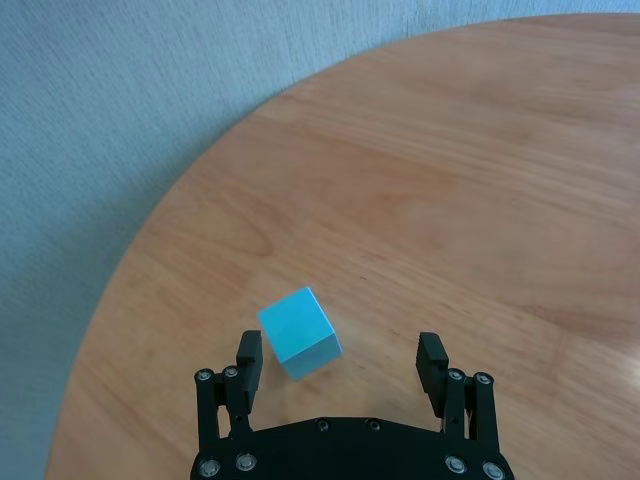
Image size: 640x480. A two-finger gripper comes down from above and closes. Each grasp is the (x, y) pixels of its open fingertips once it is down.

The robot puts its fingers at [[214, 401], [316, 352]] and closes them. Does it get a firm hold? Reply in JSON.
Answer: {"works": false, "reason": "finger_hits_object"}

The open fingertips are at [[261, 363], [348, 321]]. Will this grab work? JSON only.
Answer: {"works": true}

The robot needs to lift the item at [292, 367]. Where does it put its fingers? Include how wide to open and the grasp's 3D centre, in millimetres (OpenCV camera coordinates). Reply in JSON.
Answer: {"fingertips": [[260, 363], [346, 316]], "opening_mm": 52, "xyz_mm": [-6, 51, 210]}

